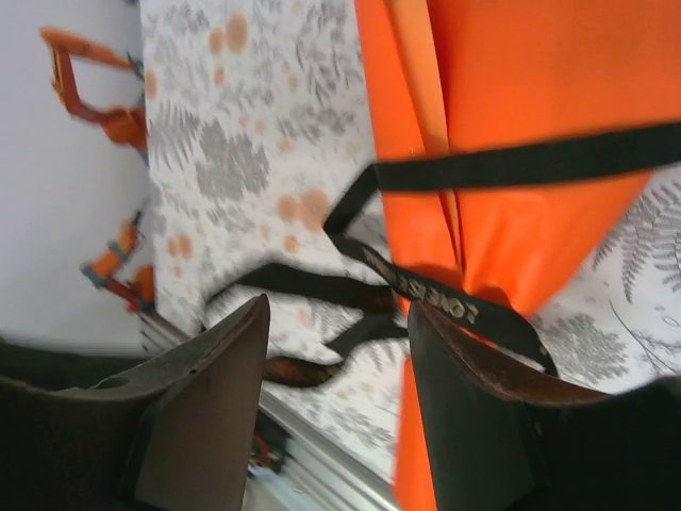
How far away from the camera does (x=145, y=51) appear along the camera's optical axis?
0.600 metres

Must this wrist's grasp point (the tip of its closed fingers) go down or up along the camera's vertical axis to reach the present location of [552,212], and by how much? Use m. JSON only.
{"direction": "up", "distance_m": 0.042}

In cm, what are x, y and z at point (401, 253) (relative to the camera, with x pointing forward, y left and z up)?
(31.5, -4.4, 0.0)

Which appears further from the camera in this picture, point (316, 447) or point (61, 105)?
point (61, 105)

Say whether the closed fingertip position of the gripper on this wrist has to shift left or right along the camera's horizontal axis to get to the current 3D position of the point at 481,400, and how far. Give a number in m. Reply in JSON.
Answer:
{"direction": "right", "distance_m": 0.026}

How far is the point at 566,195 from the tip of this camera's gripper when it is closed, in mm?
154

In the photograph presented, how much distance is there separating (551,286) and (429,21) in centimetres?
18.1

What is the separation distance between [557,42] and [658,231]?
127mm

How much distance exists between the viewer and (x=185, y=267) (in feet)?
2.081

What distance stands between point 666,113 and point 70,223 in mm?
741

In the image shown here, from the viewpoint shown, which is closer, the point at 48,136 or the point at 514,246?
the point at 514,246

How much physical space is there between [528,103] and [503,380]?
19.8 centimetres

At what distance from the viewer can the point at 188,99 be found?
0.548 metres

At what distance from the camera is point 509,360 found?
0.091 m

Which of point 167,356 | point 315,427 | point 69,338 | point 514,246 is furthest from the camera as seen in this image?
point 69,338

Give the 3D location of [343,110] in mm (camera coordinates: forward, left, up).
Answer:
(384, 0, 132)

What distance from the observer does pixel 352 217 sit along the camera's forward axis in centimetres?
39.7

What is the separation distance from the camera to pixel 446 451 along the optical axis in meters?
0.095

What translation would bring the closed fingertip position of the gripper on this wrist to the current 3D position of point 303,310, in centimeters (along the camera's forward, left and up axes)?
(32.2, 4.2, -4.4)

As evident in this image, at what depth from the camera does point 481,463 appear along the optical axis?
7.1 cm

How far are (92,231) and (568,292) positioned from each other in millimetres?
695

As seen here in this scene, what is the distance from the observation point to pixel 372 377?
0.420 meters

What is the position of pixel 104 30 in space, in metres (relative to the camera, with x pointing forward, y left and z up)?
(0.619, 0.355, 0.334)

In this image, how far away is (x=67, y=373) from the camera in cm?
19.9

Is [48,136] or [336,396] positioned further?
[48,136]

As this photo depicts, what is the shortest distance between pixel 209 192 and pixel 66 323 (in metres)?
0.371

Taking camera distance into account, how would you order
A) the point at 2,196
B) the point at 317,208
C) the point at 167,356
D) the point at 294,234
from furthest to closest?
the point at 2,196, the point at 294,234, the point at 317,208, the point at 167,356
